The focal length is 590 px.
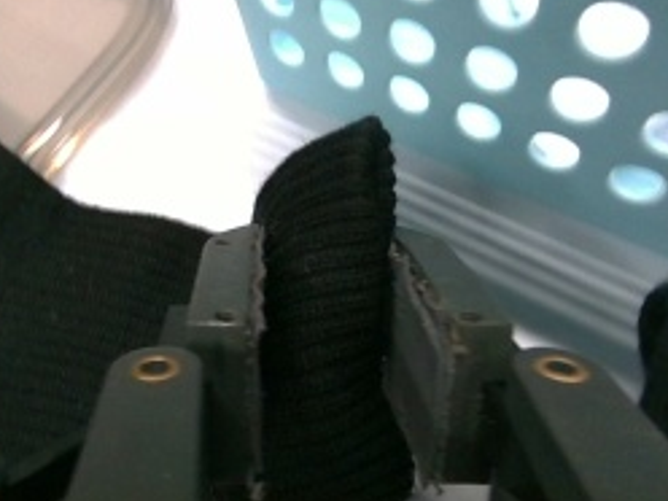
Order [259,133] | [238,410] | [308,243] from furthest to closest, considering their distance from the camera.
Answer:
[259,133] → [308,243] → [238,410]

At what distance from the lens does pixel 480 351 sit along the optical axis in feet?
0.236

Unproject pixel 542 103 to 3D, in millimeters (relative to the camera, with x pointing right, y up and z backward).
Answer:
(35, 25, -103)

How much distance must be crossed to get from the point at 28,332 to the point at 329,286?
0.061m

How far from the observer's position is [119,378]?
0.063 meters

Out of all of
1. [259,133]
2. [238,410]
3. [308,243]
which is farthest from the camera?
[259,133]

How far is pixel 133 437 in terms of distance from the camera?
0.055 metres

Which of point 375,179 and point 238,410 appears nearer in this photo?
point 238,410

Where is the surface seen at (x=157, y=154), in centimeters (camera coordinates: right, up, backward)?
(-4.5, 2.4, -14.5)

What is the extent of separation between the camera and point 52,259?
116mm

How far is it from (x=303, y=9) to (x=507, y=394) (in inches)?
3.21

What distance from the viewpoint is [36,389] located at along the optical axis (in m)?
0.098

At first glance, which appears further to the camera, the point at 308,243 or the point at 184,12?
the point at 184,12

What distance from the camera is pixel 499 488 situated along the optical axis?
69mm

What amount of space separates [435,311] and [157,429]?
38 millimetres

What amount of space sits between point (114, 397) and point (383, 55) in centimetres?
8.2

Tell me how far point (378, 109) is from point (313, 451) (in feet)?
0.247

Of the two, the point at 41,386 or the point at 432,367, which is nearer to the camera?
the point at 432,367

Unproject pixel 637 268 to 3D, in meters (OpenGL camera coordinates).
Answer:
(0.061, -0.003, -0.125)

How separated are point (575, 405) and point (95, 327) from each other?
80 millimetres

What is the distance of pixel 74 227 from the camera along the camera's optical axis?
119 millimetres

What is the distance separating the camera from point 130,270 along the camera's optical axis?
11.0 cm

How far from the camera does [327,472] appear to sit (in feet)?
0.290
